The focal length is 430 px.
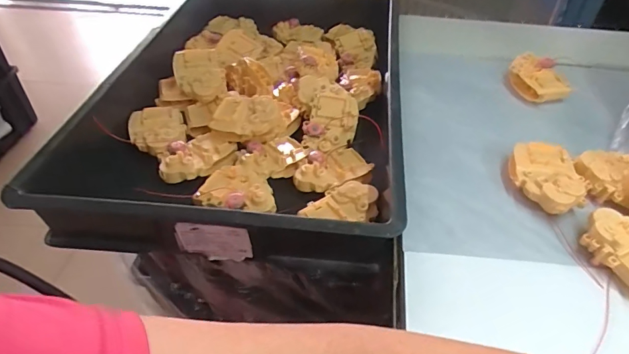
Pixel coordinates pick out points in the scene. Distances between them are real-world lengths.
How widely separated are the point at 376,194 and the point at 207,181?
21.0 cm

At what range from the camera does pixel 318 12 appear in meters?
0.869

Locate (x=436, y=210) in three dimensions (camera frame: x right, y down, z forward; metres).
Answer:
(0.133, 0.037, 0.466)

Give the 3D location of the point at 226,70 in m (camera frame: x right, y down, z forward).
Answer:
(-0.140, -0.169, 0.697)

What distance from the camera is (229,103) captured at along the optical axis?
0.615 metres

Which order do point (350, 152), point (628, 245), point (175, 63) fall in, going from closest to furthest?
point (628, 245), point (350, 152), point (175, 63)

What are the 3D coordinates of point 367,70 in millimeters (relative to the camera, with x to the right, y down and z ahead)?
(89, -180, 723)

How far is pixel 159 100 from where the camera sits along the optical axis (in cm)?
67.4

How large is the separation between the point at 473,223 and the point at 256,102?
1.061ft

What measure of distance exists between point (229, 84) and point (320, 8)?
0.279 meters

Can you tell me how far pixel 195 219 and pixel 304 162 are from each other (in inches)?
6.96

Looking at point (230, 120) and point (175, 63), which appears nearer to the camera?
point (230, 120)

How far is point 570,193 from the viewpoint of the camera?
43.8 centimetres

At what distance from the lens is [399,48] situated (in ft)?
2.209

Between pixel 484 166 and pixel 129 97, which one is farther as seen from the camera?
pixel 129 97

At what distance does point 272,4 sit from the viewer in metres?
0.861

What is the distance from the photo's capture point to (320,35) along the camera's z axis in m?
0.818

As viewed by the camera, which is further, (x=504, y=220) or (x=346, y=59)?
(x=346, y=59)

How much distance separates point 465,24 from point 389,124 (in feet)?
1.203

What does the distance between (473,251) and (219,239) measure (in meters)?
0.267

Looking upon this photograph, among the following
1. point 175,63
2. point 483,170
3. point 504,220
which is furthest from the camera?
point 175,63

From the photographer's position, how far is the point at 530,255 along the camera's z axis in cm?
42.6

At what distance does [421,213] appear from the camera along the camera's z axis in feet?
1.512
